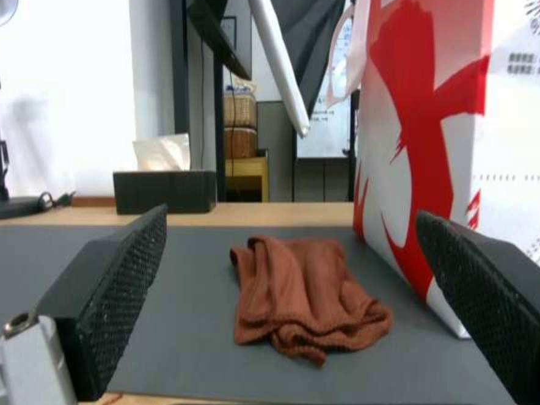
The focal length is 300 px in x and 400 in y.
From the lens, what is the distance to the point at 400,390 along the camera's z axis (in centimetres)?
19.2

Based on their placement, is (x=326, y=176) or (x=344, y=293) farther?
(x=326, y=176)

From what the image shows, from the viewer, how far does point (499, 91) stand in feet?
0.712

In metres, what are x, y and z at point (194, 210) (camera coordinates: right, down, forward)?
(-0.186, 0.015, 0.736)

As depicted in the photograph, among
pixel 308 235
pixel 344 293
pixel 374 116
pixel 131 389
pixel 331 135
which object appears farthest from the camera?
pixel 331 135

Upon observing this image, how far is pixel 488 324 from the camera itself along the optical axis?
0.088 meters

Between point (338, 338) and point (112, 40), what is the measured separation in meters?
0.918

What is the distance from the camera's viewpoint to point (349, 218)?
0.635 m

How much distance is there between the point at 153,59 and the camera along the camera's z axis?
980mm

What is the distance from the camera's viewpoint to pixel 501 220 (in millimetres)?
229

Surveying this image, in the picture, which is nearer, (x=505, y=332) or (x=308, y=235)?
(x=505, y=332)

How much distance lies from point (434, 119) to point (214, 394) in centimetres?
24.0

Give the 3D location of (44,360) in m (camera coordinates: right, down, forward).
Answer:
(-0.048, 0.025, 0.062)

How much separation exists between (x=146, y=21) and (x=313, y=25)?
540 millimetres

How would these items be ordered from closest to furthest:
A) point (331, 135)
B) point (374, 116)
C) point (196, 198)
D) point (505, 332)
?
point (505, 332), point (374, 116), point (196, 198), point (331, 135)

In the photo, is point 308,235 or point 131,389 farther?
point 308,235

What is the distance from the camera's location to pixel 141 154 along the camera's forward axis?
2.384ft

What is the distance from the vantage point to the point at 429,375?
0.668 feet

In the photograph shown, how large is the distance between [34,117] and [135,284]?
3.526ft

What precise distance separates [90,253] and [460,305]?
0.119m

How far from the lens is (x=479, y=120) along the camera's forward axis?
219 millimetres

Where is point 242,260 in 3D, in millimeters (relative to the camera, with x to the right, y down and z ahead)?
(-31, 51, 348)

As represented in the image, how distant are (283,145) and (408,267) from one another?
7.959ft
